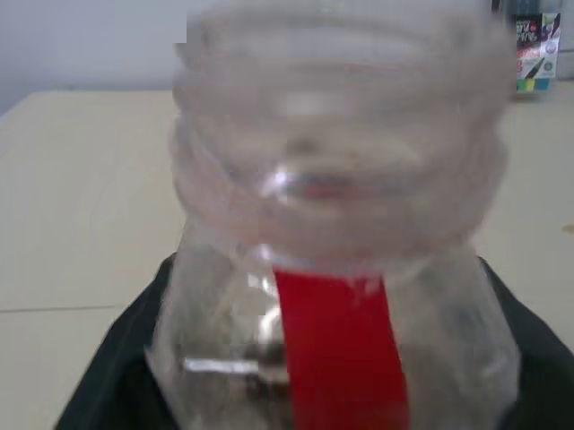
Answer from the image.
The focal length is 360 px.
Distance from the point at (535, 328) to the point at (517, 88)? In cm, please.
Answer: About 46.3 cm.
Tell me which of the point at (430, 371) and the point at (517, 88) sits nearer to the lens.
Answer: The point at (430, 371) is the nearer one.
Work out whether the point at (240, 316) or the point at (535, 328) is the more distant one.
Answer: The point at (240, 316) is deeper.
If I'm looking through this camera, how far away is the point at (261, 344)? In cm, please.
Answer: Somewhere near 8.0 cm.
